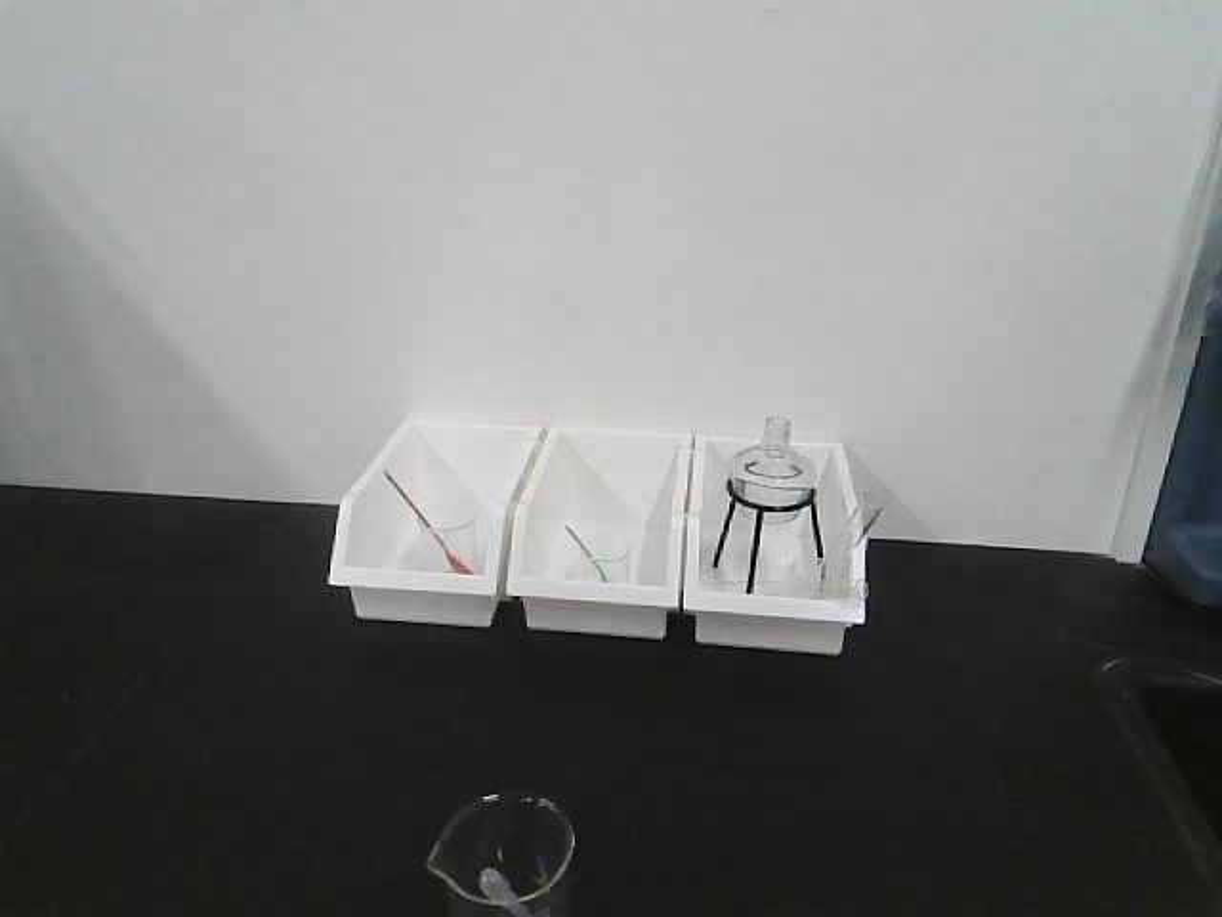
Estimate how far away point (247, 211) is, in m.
0.971
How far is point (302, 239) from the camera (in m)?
0.972
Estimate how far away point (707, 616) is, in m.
0.827
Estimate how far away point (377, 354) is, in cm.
100.3
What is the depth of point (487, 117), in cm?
89.8
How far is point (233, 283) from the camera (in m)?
1.005
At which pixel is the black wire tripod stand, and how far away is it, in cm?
(810, 495), 97.6 cm
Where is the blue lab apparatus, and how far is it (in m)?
(1184, 545), 0.924 m
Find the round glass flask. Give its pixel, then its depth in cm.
(772, 486), 88.1 cm
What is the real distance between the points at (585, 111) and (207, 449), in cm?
58.6
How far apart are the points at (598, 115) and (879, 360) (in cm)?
36.4
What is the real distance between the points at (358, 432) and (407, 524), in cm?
12.5
